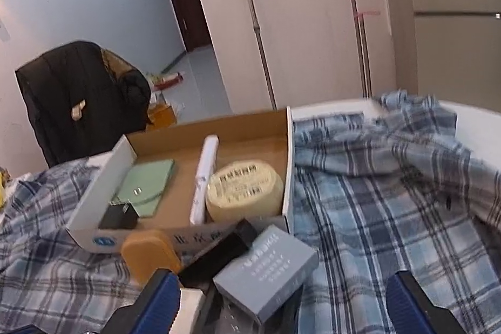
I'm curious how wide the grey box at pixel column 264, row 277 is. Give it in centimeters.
4.4
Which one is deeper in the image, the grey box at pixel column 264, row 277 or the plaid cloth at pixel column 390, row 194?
plaid cloth
